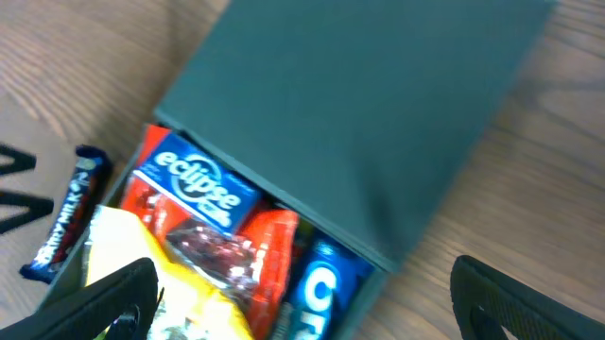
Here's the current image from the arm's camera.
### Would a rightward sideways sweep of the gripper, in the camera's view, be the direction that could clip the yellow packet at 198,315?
no

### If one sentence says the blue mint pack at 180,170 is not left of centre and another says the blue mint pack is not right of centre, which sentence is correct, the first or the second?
the second

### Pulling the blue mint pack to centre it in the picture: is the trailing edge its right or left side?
left

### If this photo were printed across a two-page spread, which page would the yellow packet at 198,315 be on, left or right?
left

